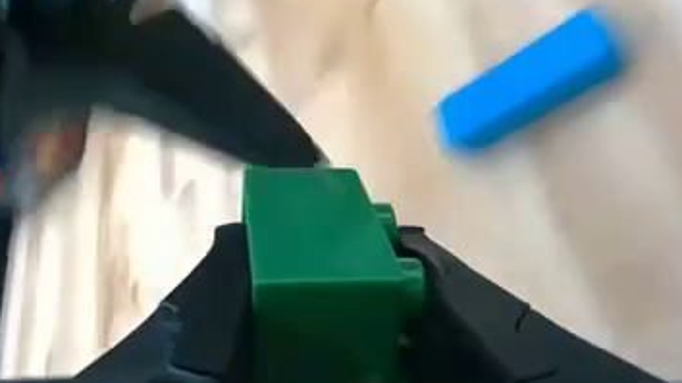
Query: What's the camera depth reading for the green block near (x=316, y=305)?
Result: The depth is 0.081 metres.
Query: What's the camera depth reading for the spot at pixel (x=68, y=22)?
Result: The depth is 0.148 metres.
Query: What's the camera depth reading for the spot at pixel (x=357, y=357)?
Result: The depth is 0.085 metres.
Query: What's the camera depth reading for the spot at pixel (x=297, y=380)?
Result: The depth is 0.084 metres.
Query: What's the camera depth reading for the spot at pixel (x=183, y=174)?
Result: The depth is 0.457 metres.
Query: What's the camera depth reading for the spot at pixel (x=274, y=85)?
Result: The depth is 0.408 metres.
